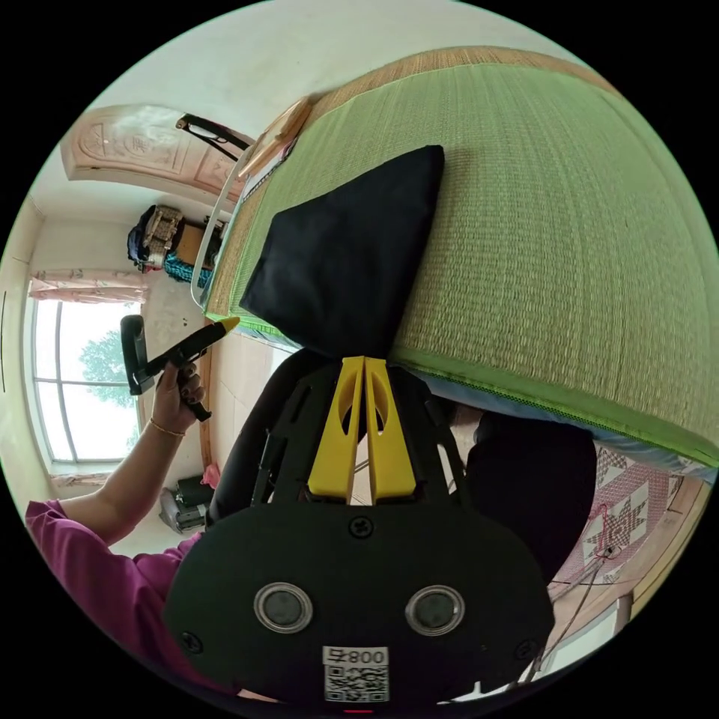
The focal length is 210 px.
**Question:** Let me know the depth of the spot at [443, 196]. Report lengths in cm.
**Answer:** ~33.9 cm.

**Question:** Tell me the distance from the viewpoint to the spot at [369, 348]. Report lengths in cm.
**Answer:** ~37.1 cm.

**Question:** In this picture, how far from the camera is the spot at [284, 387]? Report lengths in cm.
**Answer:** ~44.6 cm.

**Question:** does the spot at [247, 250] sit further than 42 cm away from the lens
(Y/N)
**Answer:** Y.

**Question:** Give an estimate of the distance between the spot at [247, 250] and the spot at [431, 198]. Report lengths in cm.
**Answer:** ~87.3 cm.

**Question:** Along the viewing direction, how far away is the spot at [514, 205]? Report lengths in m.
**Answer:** ~0.255 m.

